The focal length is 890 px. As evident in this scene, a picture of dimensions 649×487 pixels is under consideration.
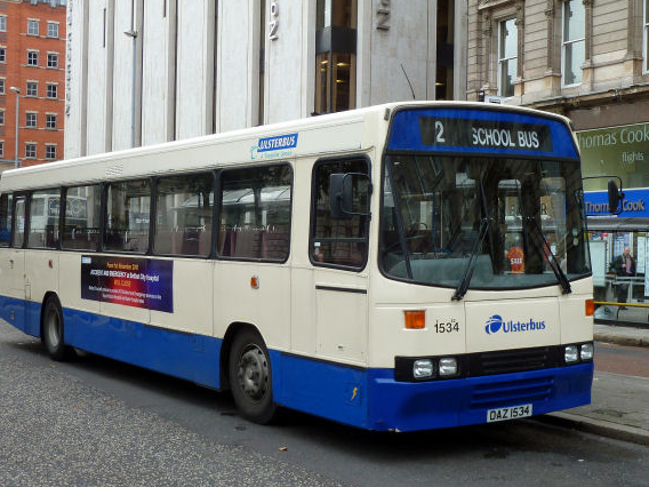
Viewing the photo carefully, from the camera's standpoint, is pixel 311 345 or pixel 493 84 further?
pixel 493 84

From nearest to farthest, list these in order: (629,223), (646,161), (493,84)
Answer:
(629,223)
(646,161)
(493,84)

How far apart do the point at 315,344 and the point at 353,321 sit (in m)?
0.61

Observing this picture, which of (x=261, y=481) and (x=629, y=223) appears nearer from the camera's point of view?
(x=261, y=481)

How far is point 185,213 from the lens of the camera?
994 cm

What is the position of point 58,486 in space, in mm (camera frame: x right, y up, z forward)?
(-1926, -1760, 6461)

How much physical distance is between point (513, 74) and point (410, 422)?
75.7 ft

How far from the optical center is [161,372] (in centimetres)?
1036

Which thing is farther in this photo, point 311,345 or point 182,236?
point 182,236

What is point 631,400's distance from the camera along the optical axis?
980 centimetres

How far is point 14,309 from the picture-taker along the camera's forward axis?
14.9 m

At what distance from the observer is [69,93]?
52611mm

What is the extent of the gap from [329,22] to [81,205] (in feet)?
68.8

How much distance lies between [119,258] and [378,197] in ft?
16.9

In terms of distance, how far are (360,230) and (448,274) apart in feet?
2.61

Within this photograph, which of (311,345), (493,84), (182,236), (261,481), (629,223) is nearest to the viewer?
(261,481)

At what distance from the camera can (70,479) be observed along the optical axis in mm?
6649

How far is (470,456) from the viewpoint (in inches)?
296

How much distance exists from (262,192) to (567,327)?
310 centimetres

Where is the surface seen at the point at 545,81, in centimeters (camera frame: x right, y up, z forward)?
(660, 483, 2663)

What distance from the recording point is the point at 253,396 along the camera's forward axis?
8.72 metres

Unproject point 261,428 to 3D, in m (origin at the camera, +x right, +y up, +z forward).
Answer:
(-0.61, -1.76, 8.52)

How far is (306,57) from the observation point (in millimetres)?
32263
